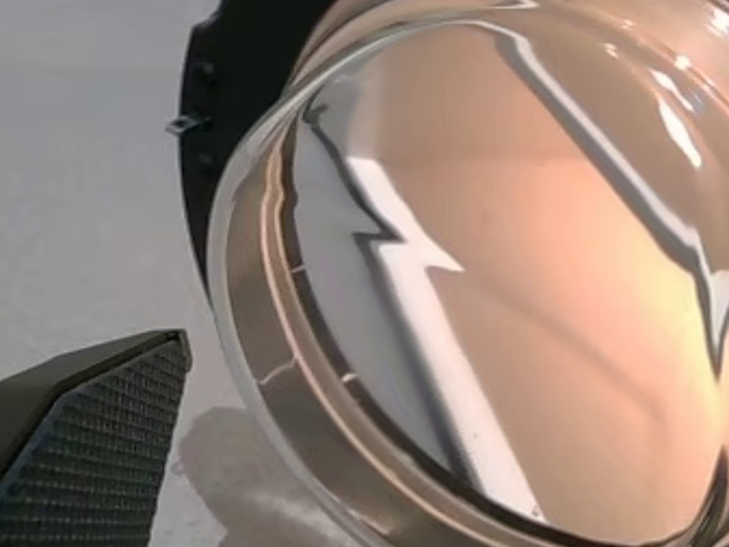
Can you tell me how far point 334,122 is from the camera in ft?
1.160

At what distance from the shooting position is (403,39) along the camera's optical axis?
315 millimetres

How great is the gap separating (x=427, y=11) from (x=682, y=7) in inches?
3.53

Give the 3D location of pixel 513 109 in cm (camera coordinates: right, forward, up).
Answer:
(5.4, 30.5, 6.0)

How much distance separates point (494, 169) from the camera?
32.1 cm

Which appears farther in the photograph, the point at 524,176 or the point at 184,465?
the point at 184,465

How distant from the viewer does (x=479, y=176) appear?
32.6cm

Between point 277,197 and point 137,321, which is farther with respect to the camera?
point 137,321

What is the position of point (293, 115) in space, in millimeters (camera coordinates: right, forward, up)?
(-29, 354, 65)

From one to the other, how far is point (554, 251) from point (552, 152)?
0.039m

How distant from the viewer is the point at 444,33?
0.308 meters

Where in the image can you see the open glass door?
[554, 258]

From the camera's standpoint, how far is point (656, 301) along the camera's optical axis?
30.1 centimetres

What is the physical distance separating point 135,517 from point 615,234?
23.6 centimetres

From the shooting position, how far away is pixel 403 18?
314mm

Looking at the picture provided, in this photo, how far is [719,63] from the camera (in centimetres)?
26.3

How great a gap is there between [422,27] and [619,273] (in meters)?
0.114
